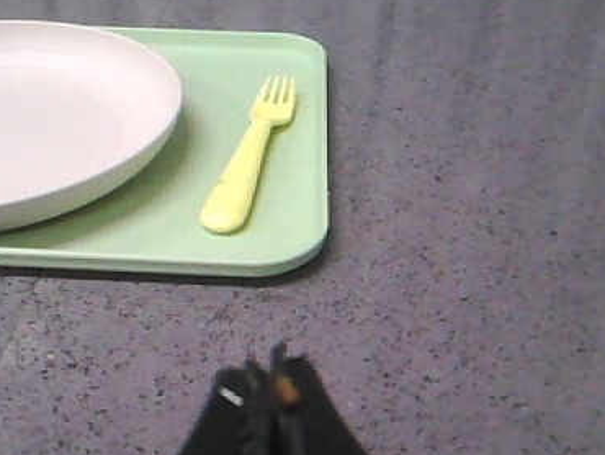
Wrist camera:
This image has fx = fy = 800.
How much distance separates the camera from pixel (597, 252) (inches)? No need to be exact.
15 inches
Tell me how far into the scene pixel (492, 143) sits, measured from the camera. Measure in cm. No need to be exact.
46 centimeters
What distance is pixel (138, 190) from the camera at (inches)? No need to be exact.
16 inches
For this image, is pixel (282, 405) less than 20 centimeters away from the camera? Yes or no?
yes
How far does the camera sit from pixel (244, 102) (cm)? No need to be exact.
49 centimeters
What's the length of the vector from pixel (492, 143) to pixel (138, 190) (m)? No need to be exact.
0.20 meters
